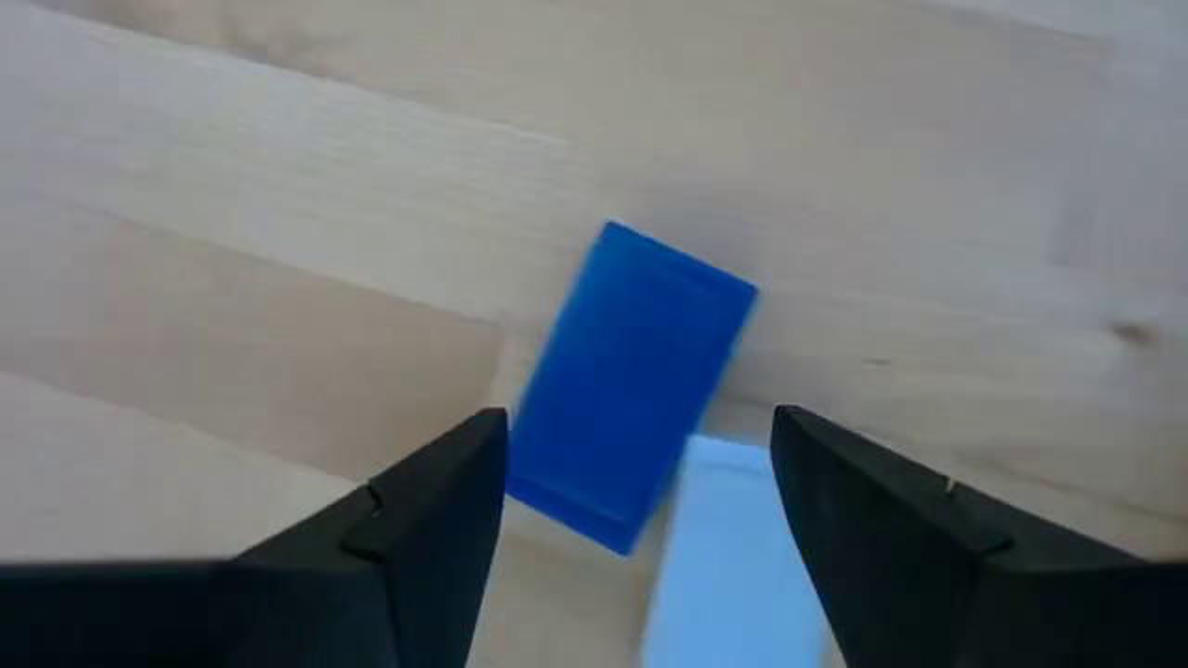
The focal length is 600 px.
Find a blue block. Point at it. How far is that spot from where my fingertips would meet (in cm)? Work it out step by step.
Where the fingertips would meet: pixel (649, 435), depth ≈ 10.9 cm
Blue block: pixel (654, 314), depth ≈ 12.2 cm
Forward = object depth − fingertip depth = 12.2 − 10.9 = 1.3 cm
Right of the fingertips ≈ 0.2 cm
Down from the fingertips ≈ -2.2 cm
Straight-line distance = √(forward² + right² + down²) = √(1.3² + 0.2² + (-2.2)²) = 2.6 cm
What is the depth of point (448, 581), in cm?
7.5
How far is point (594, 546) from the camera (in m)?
0.141
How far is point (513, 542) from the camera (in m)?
0.143
